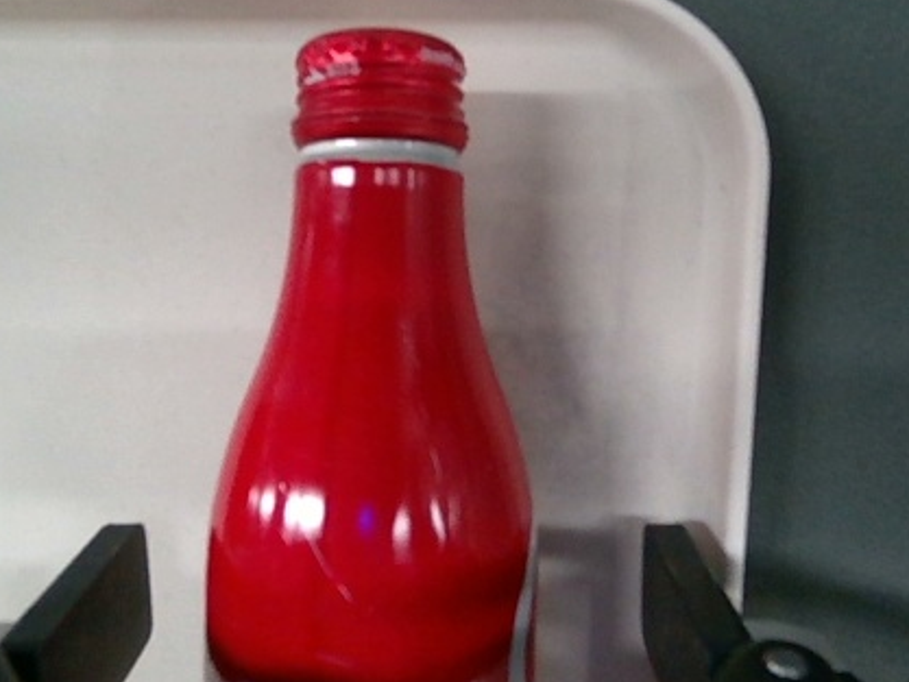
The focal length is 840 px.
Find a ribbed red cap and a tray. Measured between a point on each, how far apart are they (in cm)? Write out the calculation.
Ribbed red cap: at (369, 81), depth: about 13.4 cm
Tray: at (9, 195), depth: about 18.9 cm
Offset across the image: about 8.7 cm
Depth offset = 18.9 - 13.4 = 5.5 cm
Total distance = sqrt(offset across the image^2 + depth offset^2) = sqrt(8.7^2 + 5.5^2) = 10.3 cm
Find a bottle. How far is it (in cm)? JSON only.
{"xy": [373, 550], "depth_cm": 12.0}
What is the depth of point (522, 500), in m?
0.134
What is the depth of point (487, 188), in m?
0.168
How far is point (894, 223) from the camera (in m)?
0.155
